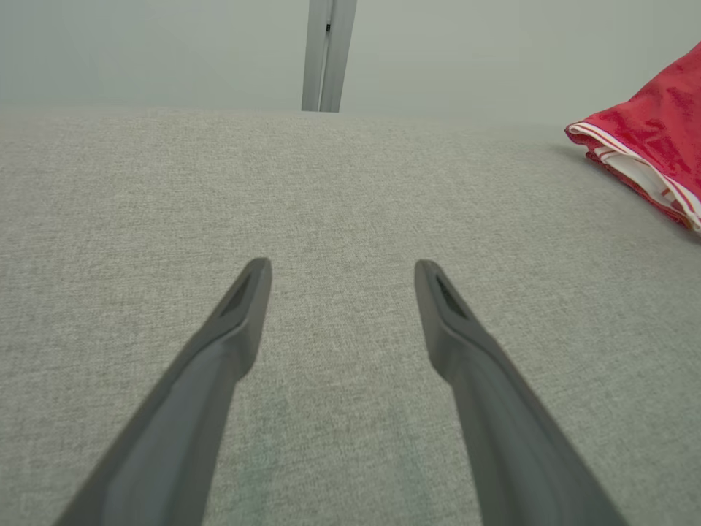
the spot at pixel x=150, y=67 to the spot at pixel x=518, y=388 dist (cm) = 68.1
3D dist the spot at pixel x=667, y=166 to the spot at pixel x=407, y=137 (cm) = 24.4
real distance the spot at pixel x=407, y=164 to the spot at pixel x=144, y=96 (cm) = 51.7
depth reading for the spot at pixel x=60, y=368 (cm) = 13.1
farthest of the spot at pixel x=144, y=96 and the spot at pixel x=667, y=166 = spot at pixel x=144, y=96
